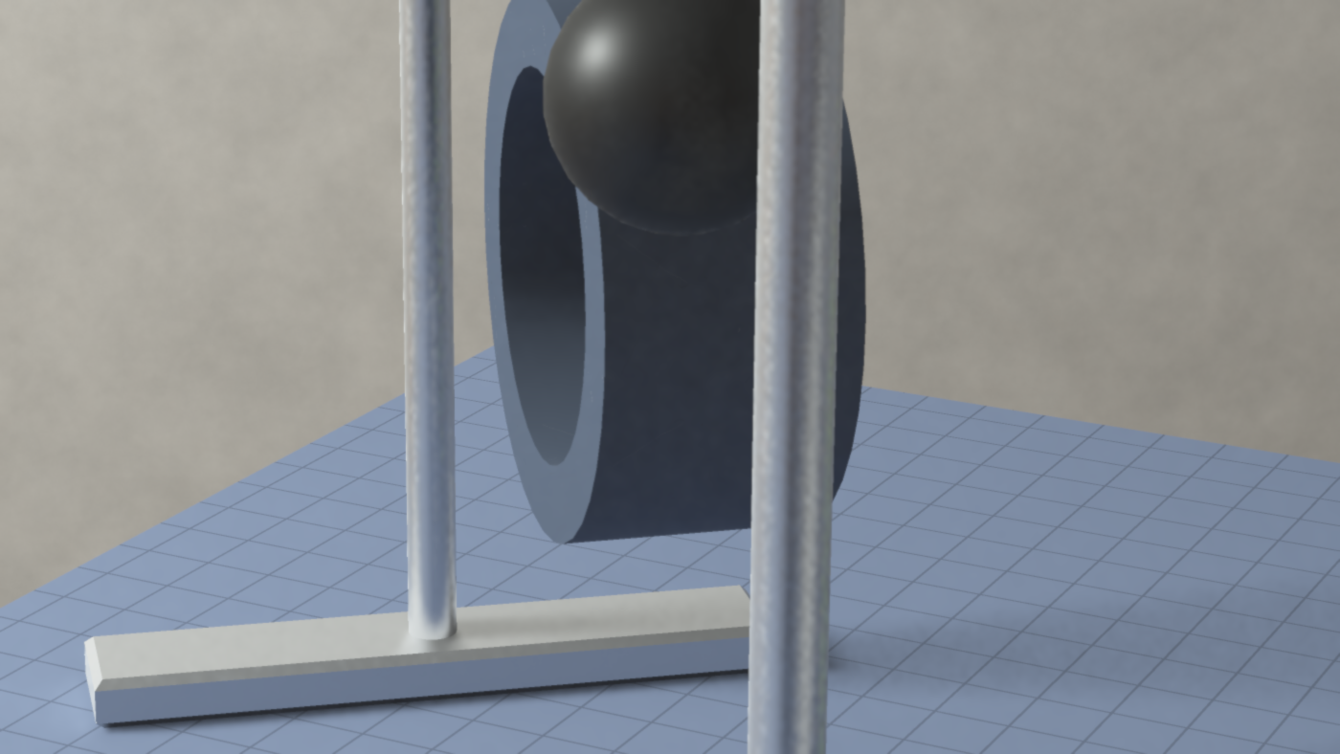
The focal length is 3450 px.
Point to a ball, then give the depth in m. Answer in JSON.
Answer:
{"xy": [658, 110], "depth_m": 0.514}

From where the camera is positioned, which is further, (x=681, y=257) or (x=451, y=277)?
(x=451, y=277)

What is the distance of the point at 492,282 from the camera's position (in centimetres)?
70.0

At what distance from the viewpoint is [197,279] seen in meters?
2.911

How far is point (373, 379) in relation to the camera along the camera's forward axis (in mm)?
2958

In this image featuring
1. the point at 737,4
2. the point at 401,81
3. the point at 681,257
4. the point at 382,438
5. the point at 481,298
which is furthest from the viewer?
the point at 481,298

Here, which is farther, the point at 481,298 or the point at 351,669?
the point at 481,298

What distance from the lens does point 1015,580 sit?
877mm

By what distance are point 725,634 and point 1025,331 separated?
2228 mm

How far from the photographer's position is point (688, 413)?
2.017 feet

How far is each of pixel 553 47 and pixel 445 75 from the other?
238 mm

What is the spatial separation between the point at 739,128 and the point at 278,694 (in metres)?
0.311

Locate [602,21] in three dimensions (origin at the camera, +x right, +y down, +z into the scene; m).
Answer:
(-0.010, -0.054, 0.520)

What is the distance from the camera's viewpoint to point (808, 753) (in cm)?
49.0

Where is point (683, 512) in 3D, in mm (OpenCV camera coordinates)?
(3, 25, 636)

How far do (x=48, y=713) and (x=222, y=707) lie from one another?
41 mm

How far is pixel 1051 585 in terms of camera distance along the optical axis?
87.5 cm

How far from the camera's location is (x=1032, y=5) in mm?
2928
